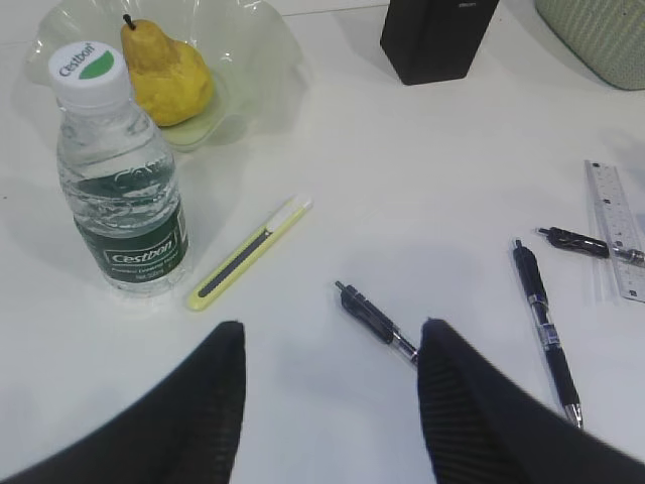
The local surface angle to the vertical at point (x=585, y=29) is 9°.
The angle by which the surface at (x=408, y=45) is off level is 89°.
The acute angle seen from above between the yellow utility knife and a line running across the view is 54°.
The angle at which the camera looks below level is 57°.
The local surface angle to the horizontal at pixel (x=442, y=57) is 89°.
